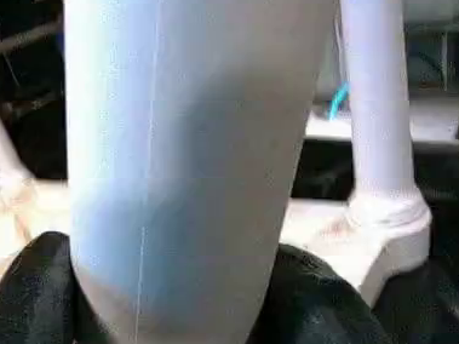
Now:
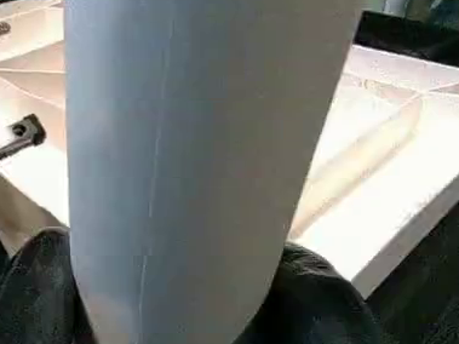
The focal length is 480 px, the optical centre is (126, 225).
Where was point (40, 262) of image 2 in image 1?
on the gripper
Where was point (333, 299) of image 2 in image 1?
on the gripper
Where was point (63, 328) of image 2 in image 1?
on the gripper
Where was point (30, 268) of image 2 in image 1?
on the gripper
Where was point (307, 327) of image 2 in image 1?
on the gripper
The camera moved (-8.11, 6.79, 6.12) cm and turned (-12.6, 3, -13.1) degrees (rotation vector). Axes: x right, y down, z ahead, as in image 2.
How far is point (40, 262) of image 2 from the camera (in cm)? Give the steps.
Same point in image 1: it moves with the camera, so can't triangulate
Depth by eye ≈ 7.0 cm
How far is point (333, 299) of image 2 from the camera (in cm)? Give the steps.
Same point in image 1: it moves with the camera, so can't triangulate
Depth by eye ≈ 6.6 cm
